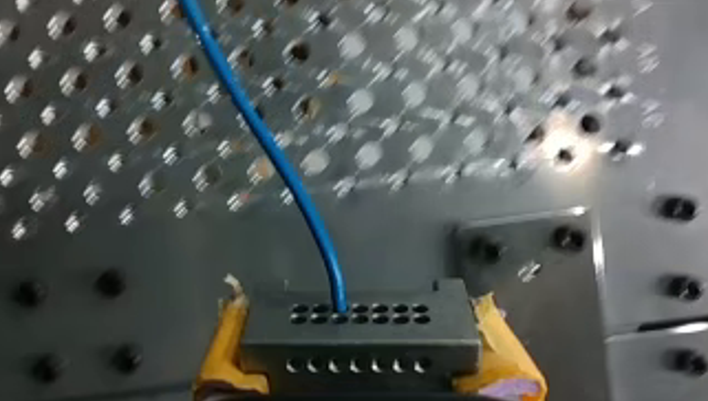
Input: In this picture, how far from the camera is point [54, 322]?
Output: 0.248 meters from the camera.
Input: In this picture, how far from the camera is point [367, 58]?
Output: 0.240 meters from the camera.
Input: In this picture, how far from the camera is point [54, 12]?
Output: 0.236 meters from the camera.
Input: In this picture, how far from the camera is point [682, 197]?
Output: 0.247 meters from the camera.
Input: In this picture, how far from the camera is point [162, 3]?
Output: 0.236 meters from the camera.
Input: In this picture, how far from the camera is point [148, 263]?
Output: 0.246 meters from the camera.
